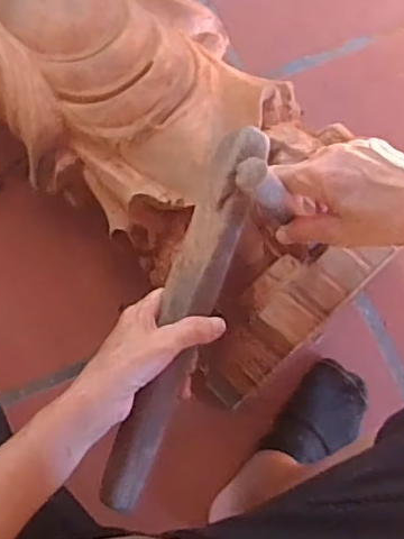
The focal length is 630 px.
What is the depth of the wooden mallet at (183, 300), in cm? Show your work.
Edges: (253, 126), (110, 509)
Real span ≈ 34.4 cm
Span in the image = √((253 − 110)² + (509 − 126)²) = 409 px
Depth = focal length × real span / span in the image = 630 × 34.4 / 409 = 53.0 cm
